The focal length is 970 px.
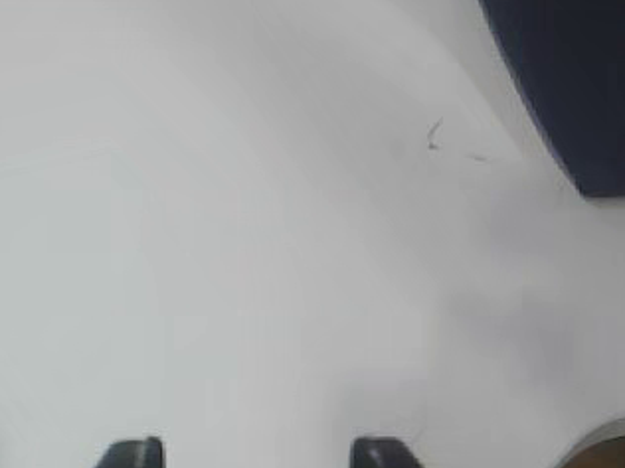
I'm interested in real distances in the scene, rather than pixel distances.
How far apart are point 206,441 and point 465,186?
0.547ft

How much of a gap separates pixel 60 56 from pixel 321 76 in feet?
0.438

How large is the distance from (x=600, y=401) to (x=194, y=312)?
16.0 centimetres

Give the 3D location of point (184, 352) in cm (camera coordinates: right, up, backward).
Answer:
(-5.1, -4.7, -38.2)

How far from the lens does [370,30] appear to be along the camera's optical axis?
1.662ft

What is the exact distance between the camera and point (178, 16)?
1.675ft

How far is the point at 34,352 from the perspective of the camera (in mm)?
380

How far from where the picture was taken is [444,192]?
1.438 feet

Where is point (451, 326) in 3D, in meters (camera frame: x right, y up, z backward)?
(0.055, -0.037, -0.394)

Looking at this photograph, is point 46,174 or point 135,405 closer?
point 135,405

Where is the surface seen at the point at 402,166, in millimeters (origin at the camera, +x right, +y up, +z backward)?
(41, 31, -447)

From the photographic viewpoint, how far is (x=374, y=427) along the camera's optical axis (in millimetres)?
364

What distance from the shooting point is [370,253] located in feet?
1.362

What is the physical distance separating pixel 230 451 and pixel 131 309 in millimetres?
77

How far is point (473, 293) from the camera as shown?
1.326 ft

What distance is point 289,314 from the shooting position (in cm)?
39.5

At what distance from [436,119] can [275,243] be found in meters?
0.106

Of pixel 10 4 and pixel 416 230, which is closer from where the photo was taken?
pixel 416 230

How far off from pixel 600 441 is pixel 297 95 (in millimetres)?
212

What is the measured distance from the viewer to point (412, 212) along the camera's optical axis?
0.431 metres

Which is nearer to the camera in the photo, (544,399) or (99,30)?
(544,399)
